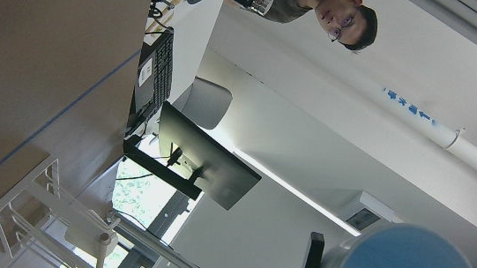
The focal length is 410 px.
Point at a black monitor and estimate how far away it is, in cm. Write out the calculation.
Pixel: (200, 159)
Edge pixels: (159, 126), (245, 194)
Span in the image = sqrt((245 - 159)^2 + (194 - 126)^2) = 110 px
Real span: about 31.5 cm
Depth = focal length * real span / span in the image = 410 * 31.5 / 110 = 117.4 cm
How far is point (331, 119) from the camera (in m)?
2.451
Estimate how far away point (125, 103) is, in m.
0.895
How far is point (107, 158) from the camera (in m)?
1.014
